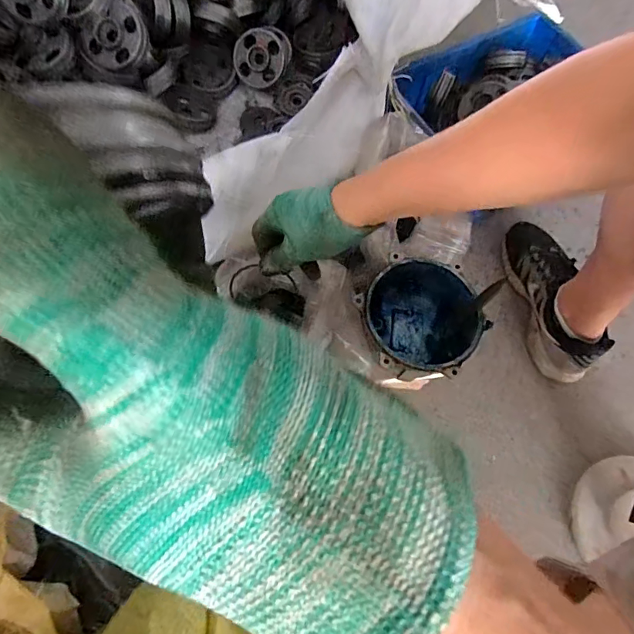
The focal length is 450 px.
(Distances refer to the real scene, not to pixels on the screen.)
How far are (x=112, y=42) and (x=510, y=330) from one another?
0.755m

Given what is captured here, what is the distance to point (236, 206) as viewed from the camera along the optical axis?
0.511 meters

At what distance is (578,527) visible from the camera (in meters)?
0.656

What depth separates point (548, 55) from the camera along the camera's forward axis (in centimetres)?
85.6

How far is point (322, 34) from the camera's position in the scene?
2.620ft

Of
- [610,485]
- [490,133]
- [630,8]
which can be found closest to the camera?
[490,133]

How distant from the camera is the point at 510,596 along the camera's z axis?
0.100 m

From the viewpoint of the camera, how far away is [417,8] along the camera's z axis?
1.913 ft

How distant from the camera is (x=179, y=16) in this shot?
0.700 m

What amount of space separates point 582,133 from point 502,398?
517 mm

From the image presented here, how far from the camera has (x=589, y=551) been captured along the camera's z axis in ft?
2.096

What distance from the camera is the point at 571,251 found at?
827 millimetres

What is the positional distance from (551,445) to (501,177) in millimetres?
533

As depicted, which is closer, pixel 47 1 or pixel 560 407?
pixel 47 1

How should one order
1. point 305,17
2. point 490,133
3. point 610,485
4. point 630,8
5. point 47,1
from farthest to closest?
point 630,8 > point 305,17 > point 610,485 > point 47,1 > point 490,133

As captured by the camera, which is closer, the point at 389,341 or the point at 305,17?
the point at 389,341

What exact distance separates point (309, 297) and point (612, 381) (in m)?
0.551

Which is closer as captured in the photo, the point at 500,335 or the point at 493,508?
the point at 493,508

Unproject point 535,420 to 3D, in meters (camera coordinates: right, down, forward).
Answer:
(0.355, 0.168, 0.725)

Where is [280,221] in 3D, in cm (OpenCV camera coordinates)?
(-3.6, -9.4, 44.2)

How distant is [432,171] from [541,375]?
0.522 metres

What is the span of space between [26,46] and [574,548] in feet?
3.327

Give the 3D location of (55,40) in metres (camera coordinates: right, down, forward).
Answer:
(-0.354, -0.374, 0.611)
